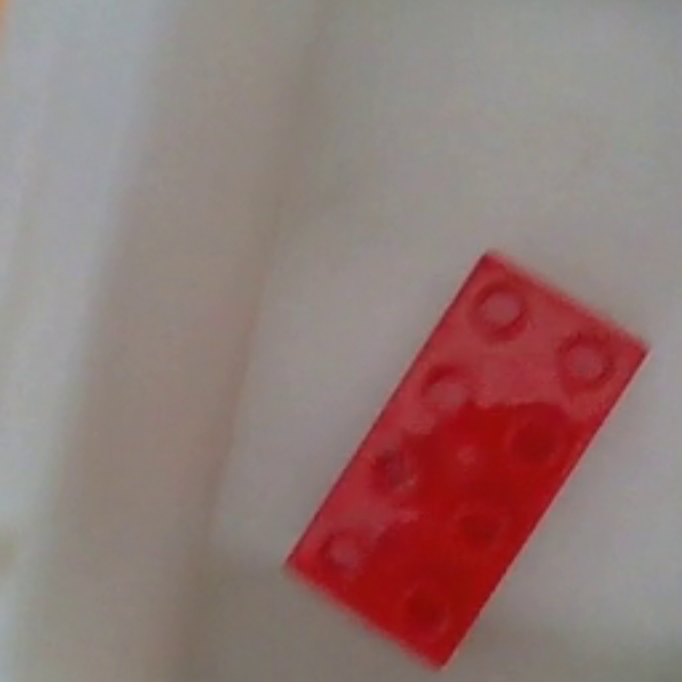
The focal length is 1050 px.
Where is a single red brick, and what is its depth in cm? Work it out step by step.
Position in the image: (472, 462)
Opposite edges: (362, 619), (569, 297)
Size in the image = √((569 − 362)² + (619 − 297)²) = 383 px
True size ≈ 6.3 cm
Depth = focal length × true size / size in the image = 1050 × 6.3 / 383 = 17.3 cm
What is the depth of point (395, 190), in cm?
19.4
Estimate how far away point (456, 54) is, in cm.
19.4
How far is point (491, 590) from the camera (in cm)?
16.8
